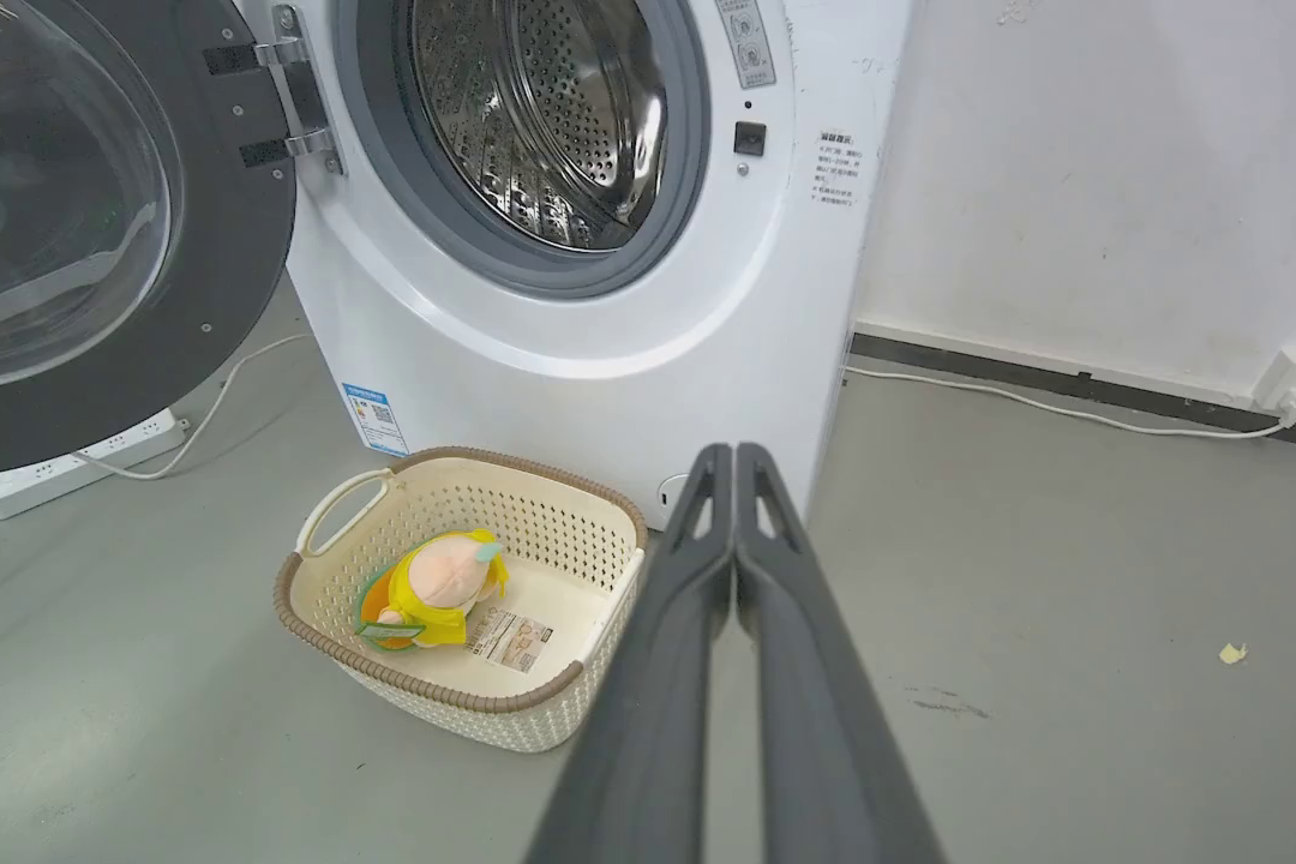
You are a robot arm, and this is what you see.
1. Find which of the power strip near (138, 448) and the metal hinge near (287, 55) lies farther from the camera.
the power strip
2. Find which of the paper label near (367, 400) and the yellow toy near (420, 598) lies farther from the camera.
the paper label
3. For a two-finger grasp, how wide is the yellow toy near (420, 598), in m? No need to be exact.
0.10 m
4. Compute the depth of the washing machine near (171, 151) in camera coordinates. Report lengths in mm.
439 mm
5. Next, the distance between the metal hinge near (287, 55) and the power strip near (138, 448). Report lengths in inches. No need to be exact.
26 in
